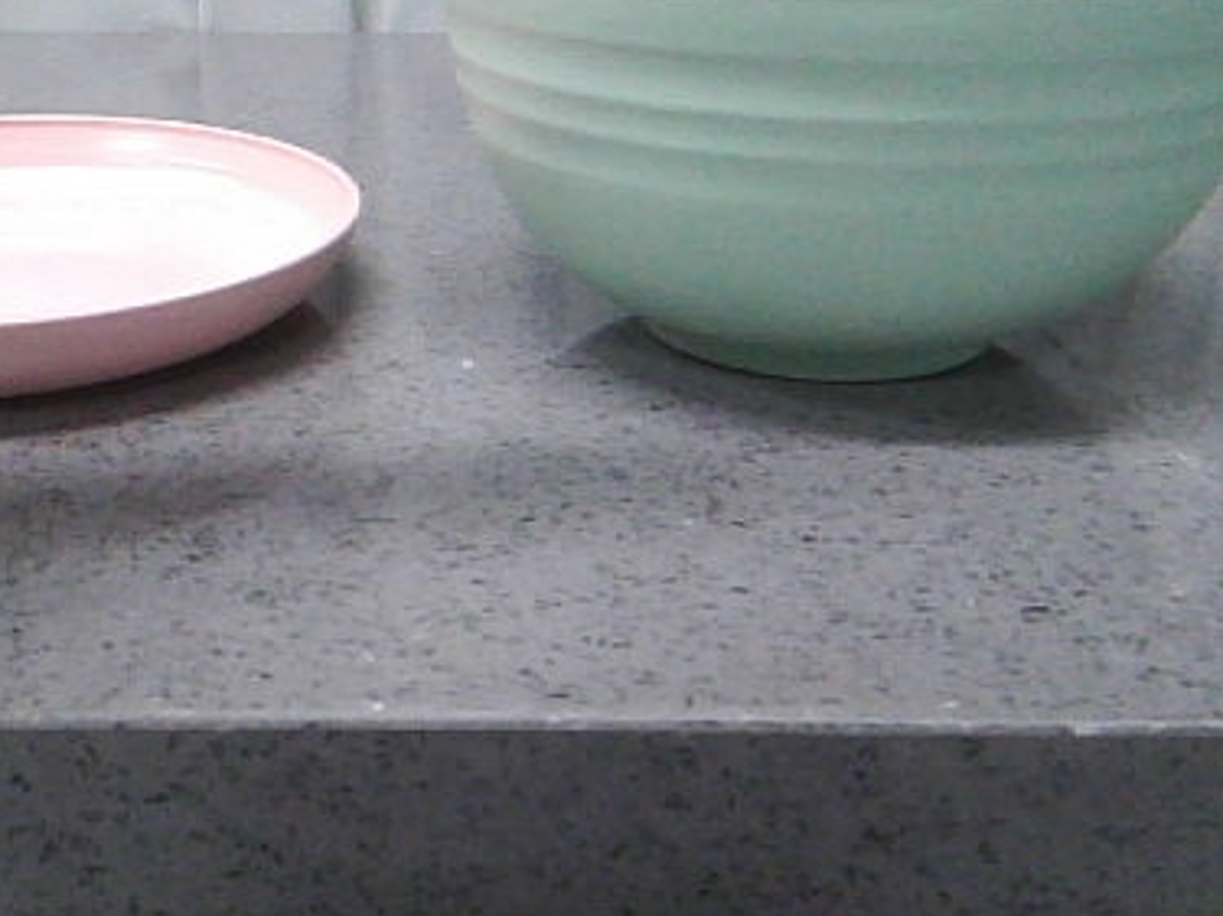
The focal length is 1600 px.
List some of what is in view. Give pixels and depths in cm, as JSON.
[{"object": "green bowl", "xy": [781, 135], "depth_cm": 30.8}]
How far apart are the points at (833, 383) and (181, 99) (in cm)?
55.5
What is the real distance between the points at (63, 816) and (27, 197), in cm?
29.1
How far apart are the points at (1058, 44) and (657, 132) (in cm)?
7.5
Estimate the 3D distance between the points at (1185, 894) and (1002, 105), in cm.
14.4
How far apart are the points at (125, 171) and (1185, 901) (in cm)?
36.4
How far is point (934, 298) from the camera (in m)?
0.329
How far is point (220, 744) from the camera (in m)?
0.252
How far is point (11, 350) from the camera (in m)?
0.335
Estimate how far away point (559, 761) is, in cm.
25.2
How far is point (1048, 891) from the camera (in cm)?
26.0
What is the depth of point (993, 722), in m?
0.250
